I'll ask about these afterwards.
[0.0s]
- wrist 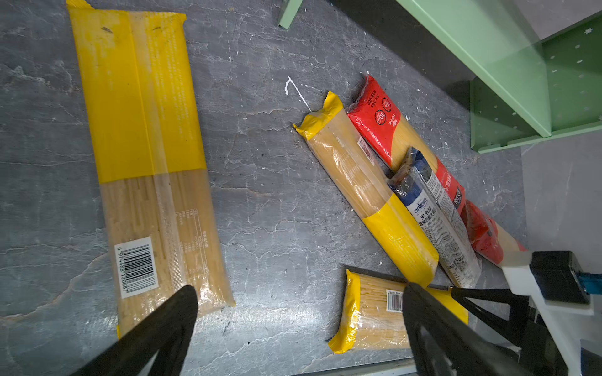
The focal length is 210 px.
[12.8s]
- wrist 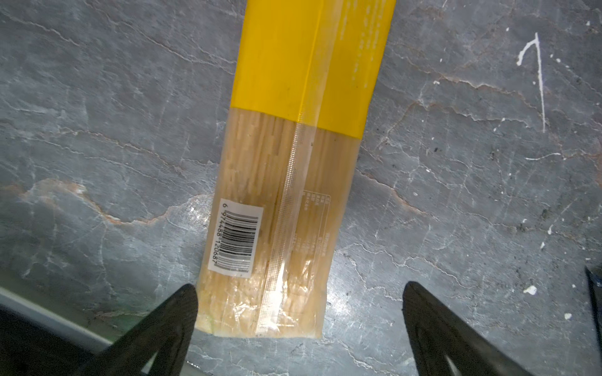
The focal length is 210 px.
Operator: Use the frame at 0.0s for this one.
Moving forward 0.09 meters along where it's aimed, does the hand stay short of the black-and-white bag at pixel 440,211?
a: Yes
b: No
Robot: a
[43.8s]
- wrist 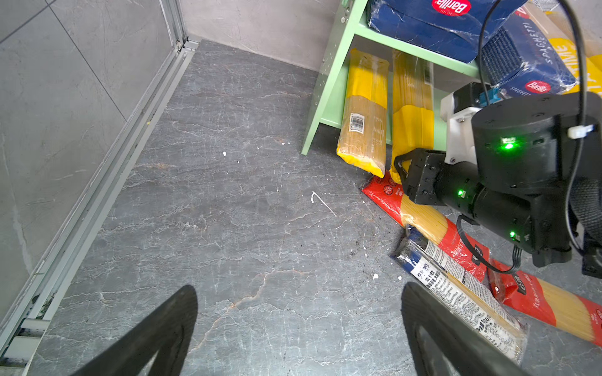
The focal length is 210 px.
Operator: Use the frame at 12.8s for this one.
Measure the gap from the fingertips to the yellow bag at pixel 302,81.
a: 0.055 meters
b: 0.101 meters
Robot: b
